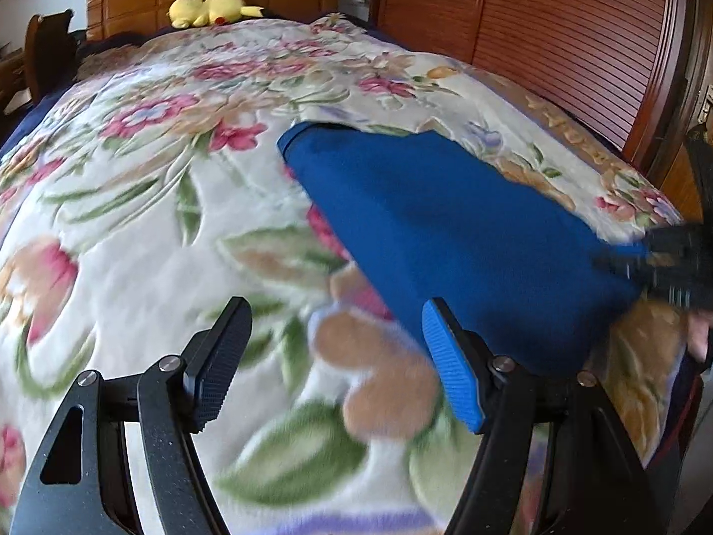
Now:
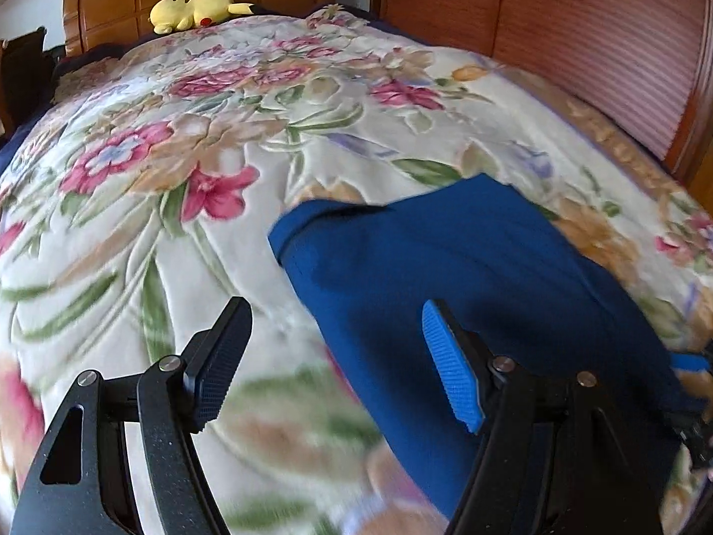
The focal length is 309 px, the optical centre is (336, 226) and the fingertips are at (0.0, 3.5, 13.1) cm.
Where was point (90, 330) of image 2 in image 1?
[133, 210]
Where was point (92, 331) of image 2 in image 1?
[134, 210]
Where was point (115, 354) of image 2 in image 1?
[153, 221]
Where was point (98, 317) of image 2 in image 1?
[140, 203]
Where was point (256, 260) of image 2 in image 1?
[265, 169]
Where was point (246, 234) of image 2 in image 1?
[259, 157]
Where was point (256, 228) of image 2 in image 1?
[266, 153]
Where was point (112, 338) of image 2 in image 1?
[151, 212]
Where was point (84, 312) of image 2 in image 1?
[128, 201]
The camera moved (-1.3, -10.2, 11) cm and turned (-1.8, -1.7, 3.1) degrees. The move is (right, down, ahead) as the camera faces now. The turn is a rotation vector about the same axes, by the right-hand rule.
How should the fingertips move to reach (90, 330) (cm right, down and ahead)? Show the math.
In image 1: (133, 210)
Lens distortion: too large to triangulate
Depth: about 18.5 cm
Right of the camera: about -20.5 cm
Down from the camera: about 8.6 cm
From the fingertips = (right, down, depth) - fingertips = (-20.5, 8.6, 18.5) - (0.0, 3.5, 13.1) = (-20.5, 5.1, 5.4) cm
Would the fingertips close on that exact spot? no
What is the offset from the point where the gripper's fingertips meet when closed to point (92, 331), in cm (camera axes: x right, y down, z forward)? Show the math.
In image 1: (134, 210)
Lens distortion: too large to triangulate
Depth: about 18.5 cm
Right of the camera: about -20.3 cm
Down from the camera: about 8.6 cm
From the fingertips = (right, down, depth) - fingertips = (-20.3, 8.6, 18.5) - (0.0, 3.5, 13.1) = (-20.3, 5.1, 5.4) cm
Would the fingertips close on that exact spot? no
